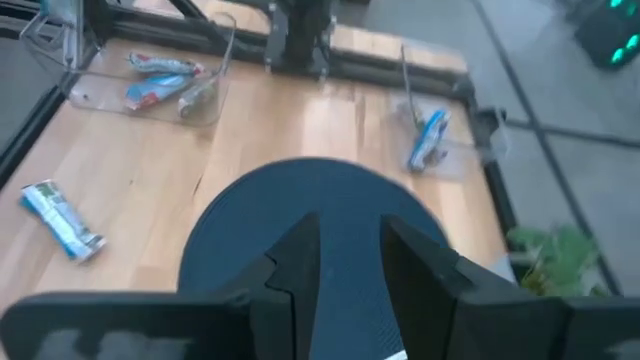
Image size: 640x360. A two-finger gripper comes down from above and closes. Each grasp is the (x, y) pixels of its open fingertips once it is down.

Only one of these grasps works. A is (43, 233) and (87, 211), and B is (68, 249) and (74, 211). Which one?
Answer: A

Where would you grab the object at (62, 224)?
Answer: [[40, 233], [85, 206]]

